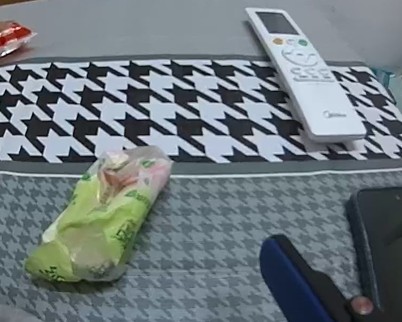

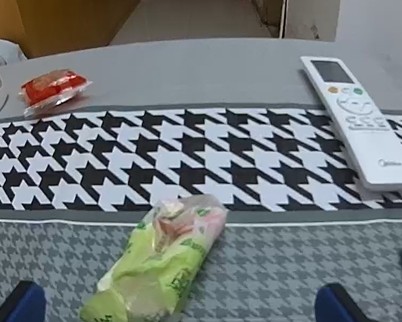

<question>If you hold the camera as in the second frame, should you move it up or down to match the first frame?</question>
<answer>Down</answer>
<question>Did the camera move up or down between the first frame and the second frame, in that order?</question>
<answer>Up</answer>
